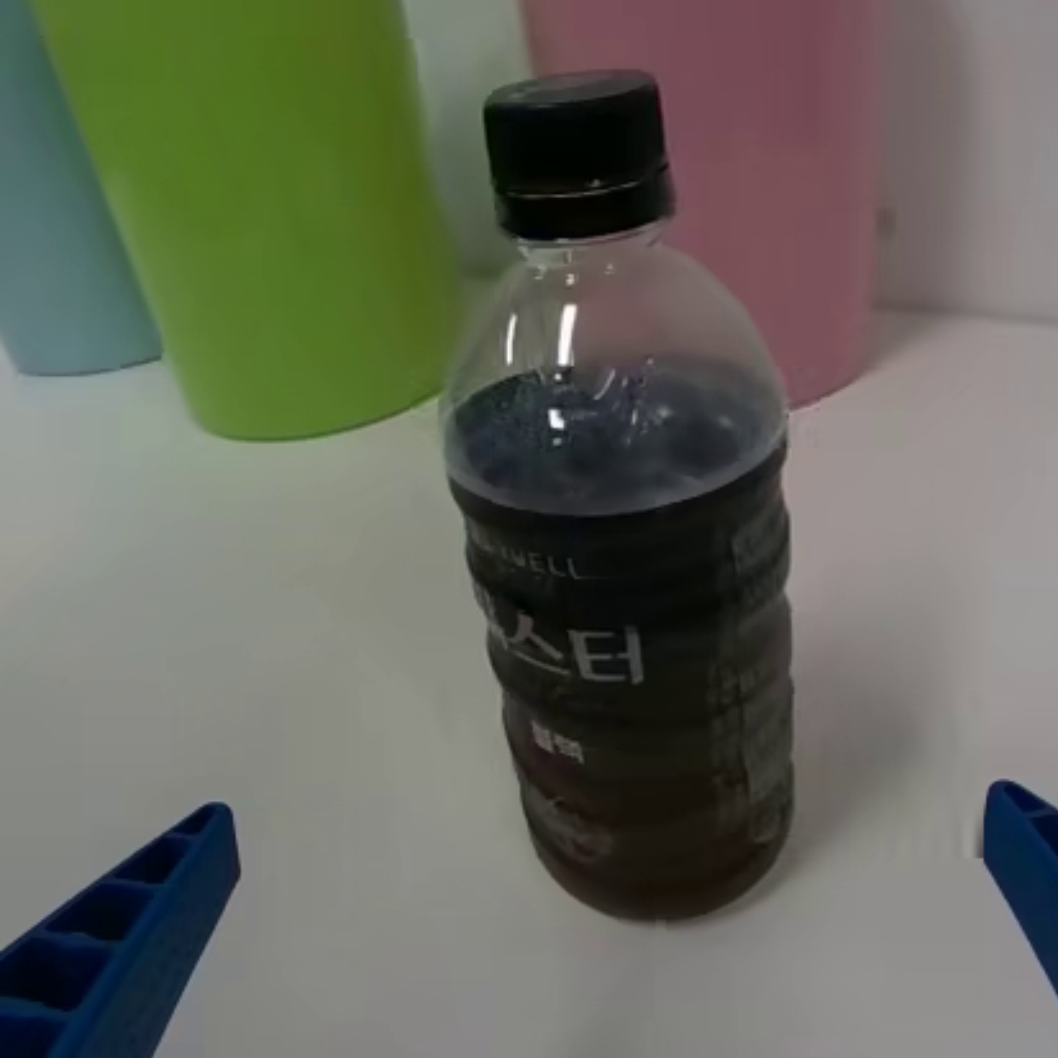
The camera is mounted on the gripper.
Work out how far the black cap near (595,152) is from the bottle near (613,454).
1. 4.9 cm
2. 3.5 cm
1
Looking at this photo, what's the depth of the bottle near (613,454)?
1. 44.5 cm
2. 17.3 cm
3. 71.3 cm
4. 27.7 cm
2
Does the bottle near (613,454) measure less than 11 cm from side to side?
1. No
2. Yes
2
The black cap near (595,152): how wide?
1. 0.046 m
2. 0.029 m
2
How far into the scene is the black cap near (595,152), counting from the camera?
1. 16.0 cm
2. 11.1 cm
1
